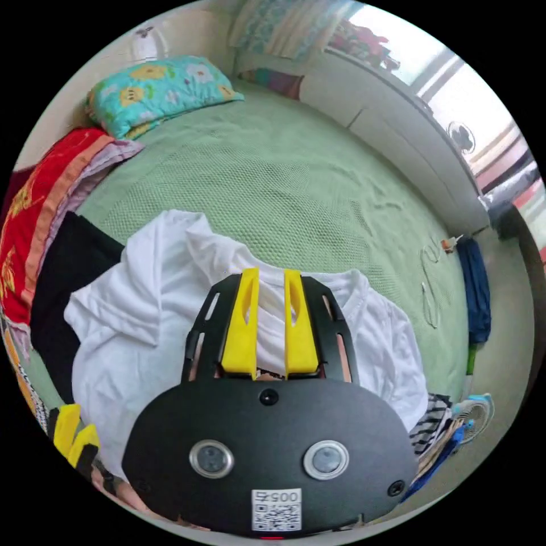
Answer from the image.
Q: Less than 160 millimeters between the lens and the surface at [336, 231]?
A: No.
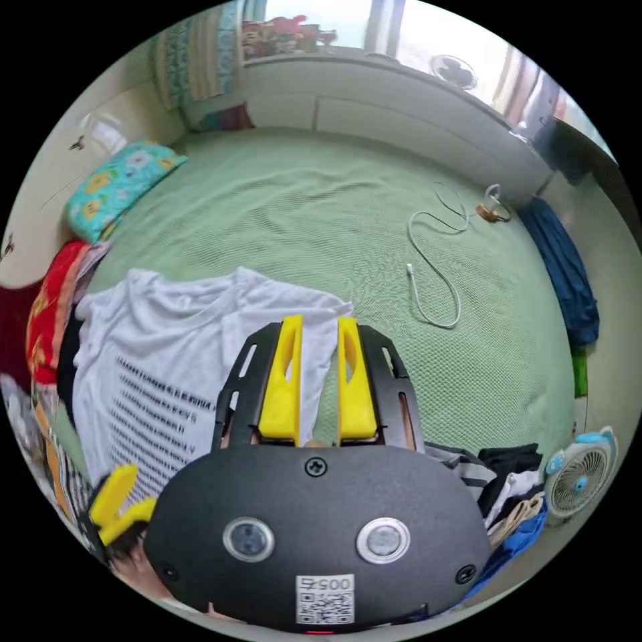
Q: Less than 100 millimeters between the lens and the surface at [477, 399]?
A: No.
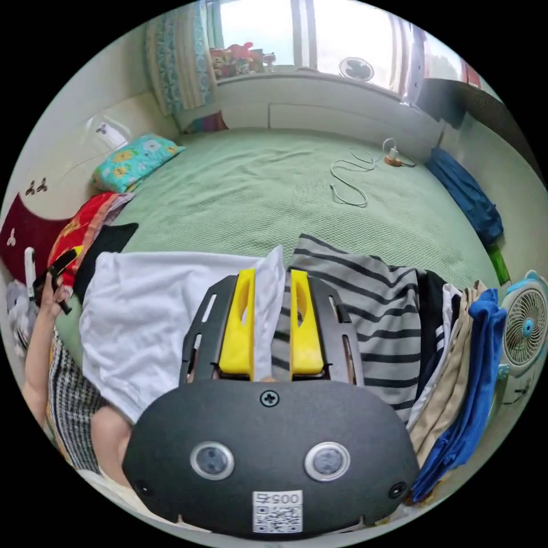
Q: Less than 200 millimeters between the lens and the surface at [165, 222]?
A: No.
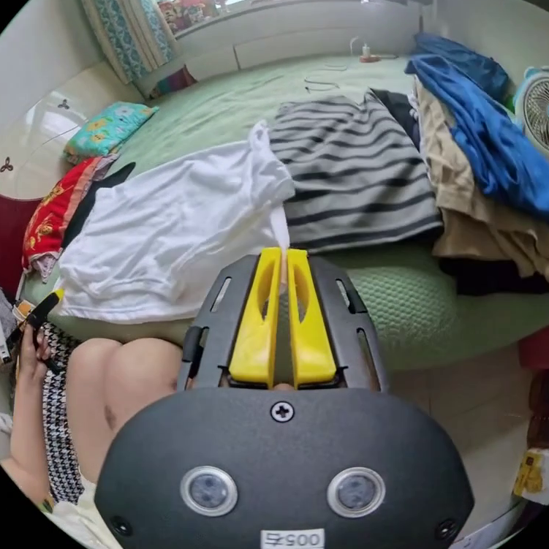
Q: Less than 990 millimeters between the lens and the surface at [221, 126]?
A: Yes.
